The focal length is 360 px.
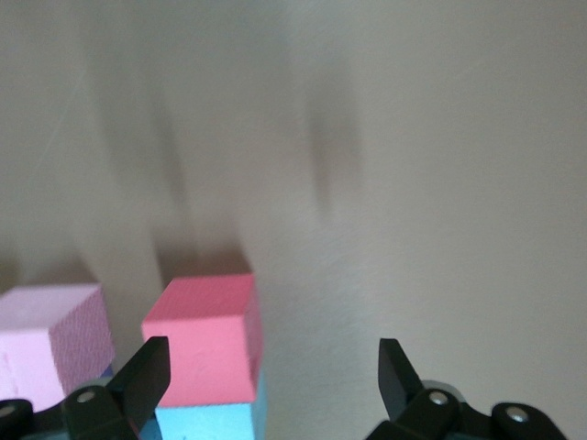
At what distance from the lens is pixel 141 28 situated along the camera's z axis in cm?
21.2

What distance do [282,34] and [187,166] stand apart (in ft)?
0.332

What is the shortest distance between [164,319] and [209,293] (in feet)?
0.117

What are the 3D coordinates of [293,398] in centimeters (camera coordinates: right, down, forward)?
(-0.3, 14.0, 28.4)

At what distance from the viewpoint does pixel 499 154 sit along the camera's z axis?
0.770 ft

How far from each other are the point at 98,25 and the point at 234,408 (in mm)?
242

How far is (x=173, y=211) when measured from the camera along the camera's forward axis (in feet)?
0.794

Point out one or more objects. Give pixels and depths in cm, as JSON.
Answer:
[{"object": "pink block", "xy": [49, 344], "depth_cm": 20.0}, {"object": "light blue block", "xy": [206, 423], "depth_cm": 21.1}]

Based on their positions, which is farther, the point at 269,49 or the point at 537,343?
the point at 537,343

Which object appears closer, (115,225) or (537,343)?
(115,225)

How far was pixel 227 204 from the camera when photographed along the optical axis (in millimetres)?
241

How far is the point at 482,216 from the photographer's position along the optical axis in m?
0.246

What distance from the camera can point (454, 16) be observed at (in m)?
0.212

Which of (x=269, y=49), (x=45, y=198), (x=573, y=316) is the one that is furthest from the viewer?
(x=573, y=316)

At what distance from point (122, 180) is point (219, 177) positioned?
0.213 feet

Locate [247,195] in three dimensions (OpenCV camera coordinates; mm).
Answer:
(-33, -19, 240)

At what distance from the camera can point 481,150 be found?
23.4 centimetres

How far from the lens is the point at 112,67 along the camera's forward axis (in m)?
0.217
